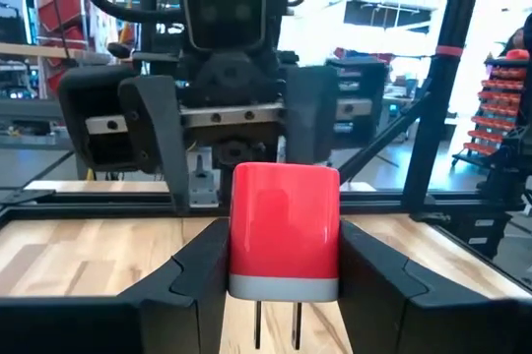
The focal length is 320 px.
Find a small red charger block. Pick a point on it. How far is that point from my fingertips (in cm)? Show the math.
Where the fingertips would meet: pixel (282, 236), depth ≈ 11.0 cm
Small red charger block: pixel (286, 193), depth ≈ 8.7 cm
Ahead = object depth − fingertip depth = 8.7 − 11.0 = -2.3 cm
Right of the fingertips ≈ -0.1 cm
Down from the fingertips ≈ -1.6 cm
Straight-line distance = √(ahead² + right² + down²) = √((-2.3)² + (-0.1)² + (-1.6)²) = 2.8 cm
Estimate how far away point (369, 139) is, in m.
0.205
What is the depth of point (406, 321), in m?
0.060
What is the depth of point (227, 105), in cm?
18.9
